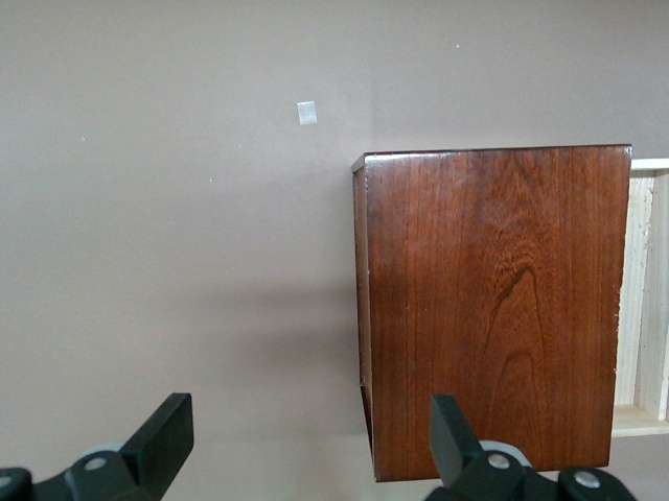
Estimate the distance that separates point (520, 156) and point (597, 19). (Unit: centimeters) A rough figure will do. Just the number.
35
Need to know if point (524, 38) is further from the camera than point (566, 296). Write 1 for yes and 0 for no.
1
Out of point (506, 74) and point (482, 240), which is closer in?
point (482, 240)
